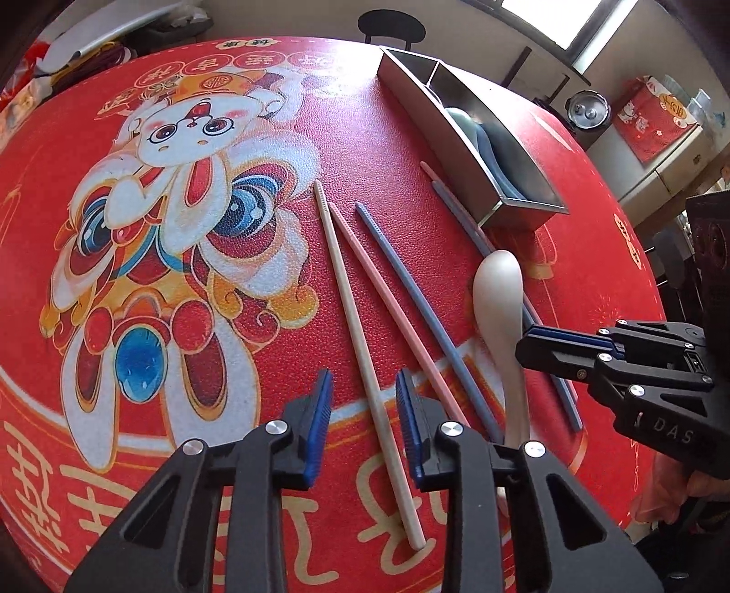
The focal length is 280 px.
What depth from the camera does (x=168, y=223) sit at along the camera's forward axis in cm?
13.8

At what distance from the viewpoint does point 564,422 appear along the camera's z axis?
15.5 cm

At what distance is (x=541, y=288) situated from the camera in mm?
194

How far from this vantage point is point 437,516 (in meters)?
0.115

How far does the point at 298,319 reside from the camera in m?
0.139

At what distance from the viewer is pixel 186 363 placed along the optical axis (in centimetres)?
11.5

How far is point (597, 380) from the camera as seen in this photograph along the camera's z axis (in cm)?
8.8

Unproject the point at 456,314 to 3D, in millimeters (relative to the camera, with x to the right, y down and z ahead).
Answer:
(56, 7, 163)

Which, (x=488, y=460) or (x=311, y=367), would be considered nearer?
(x=488, y=460)

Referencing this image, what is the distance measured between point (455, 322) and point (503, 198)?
88mm

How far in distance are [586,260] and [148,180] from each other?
1.361 feet

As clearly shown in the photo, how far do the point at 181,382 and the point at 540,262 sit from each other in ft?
0.886

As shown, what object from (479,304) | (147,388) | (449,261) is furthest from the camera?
(449,261)

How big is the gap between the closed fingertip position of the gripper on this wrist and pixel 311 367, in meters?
0.025

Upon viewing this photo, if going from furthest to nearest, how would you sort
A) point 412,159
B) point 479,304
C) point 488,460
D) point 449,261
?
point 412,159 > point 449,261 > point 479,304 > point 488,460

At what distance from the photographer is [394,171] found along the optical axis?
0.651 feet

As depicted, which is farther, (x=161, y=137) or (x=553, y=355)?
(x=161, y=137)

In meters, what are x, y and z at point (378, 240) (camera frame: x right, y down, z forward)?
(0.010, -0.038, 0.166)

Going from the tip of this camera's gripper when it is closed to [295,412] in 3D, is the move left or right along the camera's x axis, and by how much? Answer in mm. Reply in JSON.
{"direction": "left", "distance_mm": 23}

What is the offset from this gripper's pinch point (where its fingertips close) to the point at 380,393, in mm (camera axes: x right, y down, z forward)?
(9, 10, 3)

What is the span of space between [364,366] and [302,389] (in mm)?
32

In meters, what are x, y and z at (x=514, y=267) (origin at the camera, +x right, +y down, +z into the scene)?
(0.084, -0.020, 0.139)

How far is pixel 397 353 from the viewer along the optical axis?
145mm

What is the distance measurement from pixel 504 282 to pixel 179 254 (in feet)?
0.592

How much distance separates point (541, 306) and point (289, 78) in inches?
13.32

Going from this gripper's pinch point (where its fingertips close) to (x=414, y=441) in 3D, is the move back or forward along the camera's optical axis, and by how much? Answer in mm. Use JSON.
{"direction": "back", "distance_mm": 55}

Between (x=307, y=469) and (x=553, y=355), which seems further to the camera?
(x=553, y=355)
